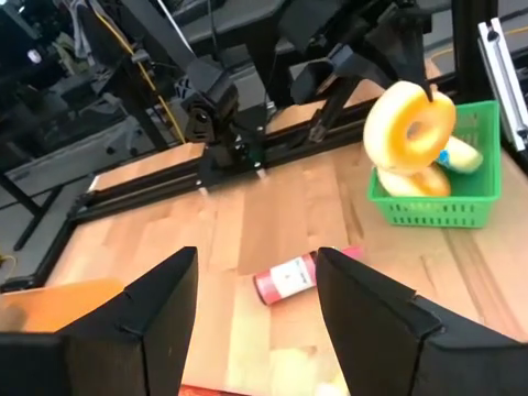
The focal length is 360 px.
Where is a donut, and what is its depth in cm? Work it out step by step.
Position in the image: (409, 125)
Opposite edges: (394, 172), (422, 88)
Size in the image = sqrt((422 - 394)^2 + (172 - 88)^2) = 89 px
Physical size ≈ 7.0 cm
Depth = focal length * physical size / size in the image = 360 * 7.0 / 89 = 28.3 cm
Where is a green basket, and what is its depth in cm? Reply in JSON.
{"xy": [460, 209], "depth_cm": 34.7}
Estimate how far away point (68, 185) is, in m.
3.24
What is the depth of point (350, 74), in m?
0.33
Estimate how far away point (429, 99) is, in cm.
29.1
